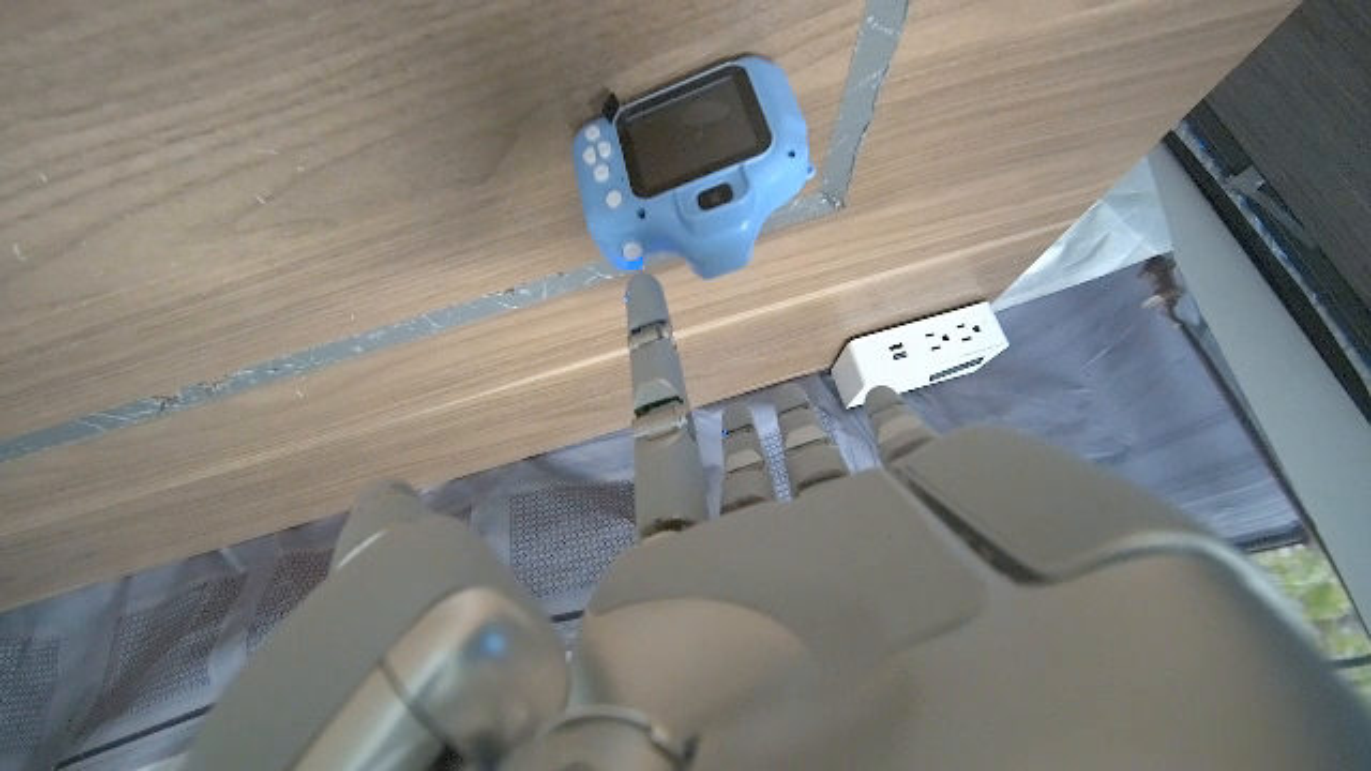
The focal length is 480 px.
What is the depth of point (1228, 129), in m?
1.237
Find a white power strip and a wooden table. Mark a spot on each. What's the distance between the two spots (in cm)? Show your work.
White power strip: pixel (920, 352), depth ≈ 44.3 cm
Wooden table: pixel (279, 193), depth ≈ 17.4 cm
Difference in the image plane ≈ 37.3 cm
Depth difference = 44.3 - 17.4 = 26.9 cm
Distance = √(difference in the image plane² + depth difference²) = √(37.3² + 26.9²) = 46.0 cm
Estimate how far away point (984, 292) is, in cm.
44.0
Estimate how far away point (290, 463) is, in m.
0.376
